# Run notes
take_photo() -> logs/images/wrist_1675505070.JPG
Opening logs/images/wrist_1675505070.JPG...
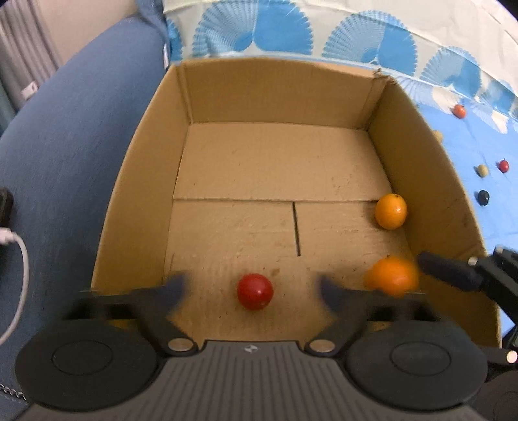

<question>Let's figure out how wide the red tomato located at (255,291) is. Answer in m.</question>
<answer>0.031</answer>
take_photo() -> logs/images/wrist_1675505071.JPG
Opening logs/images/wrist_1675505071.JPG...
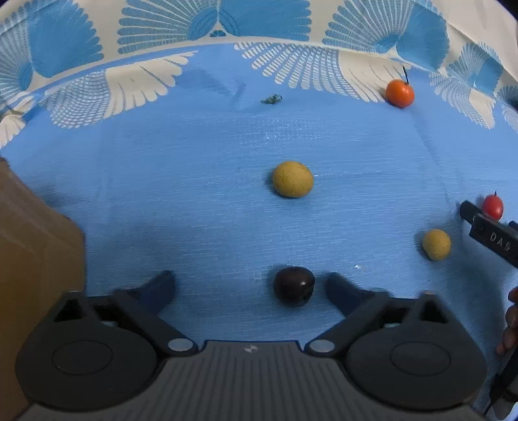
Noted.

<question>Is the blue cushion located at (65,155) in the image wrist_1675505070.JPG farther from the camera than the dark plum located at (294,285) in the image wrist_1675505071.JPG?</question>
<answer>yep</answer>
